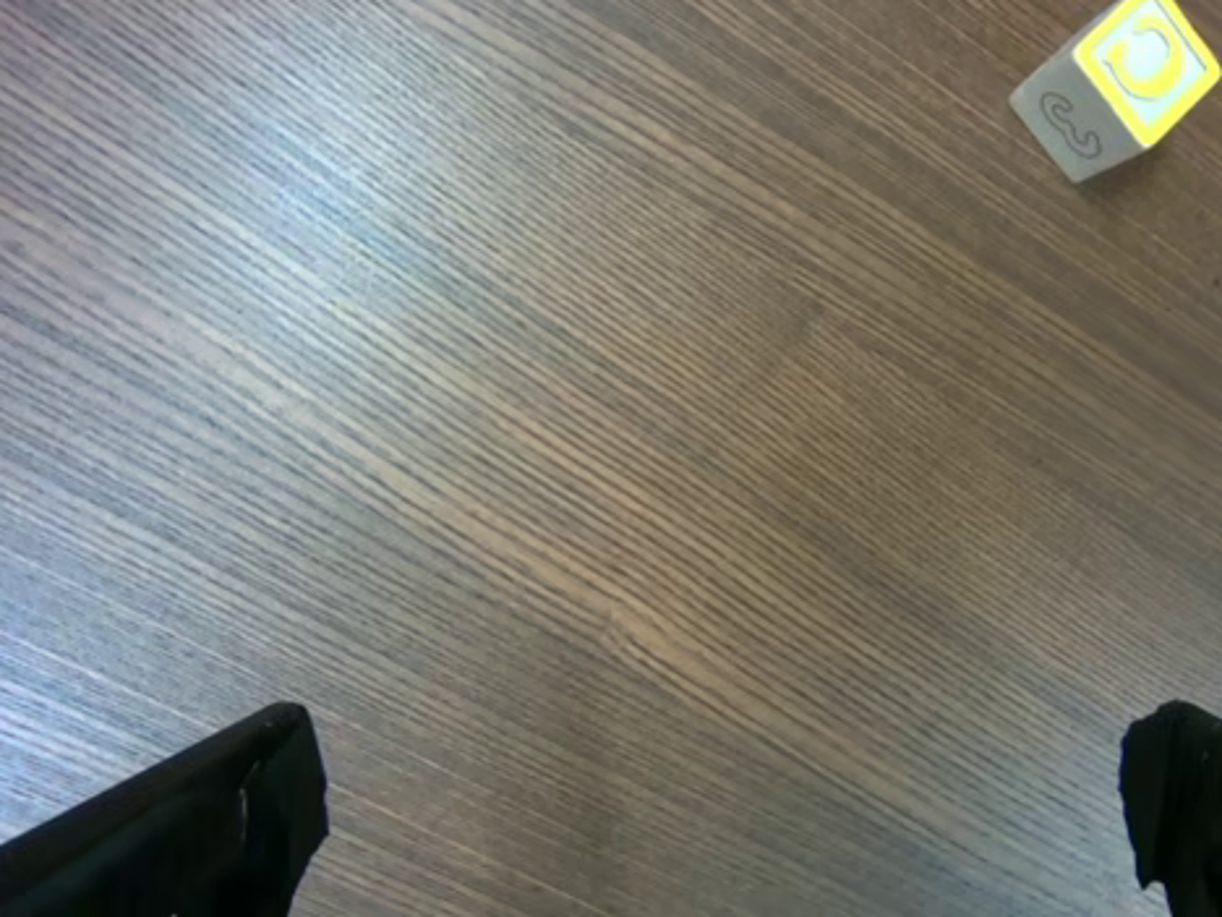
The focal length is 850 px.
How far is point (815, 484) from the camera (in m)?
0.22
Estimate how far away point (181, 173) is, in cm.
19.0
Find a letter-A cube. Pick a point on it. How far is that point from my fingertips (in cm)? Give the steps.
Where the fingertips would meet: pixel (731, 749), depth: about 9.5 cm
Letter-A cube: pixel (1105, 97), depth: about 19.9 cm
Ahead = object depth - fingertip depth = 19.9 - 9.5 = 10.4 cm
Right of the fingertips: about 8.7 cm
Down from the fingertips: about -11.6 cm
Straight-line distance = sqrt(ahead^2 + right^2 + down^2) = sqrt(10.4^2 + 8.7^2 + (-11.6)^2) = 17.8 cm
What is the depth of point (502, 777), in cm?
20.5
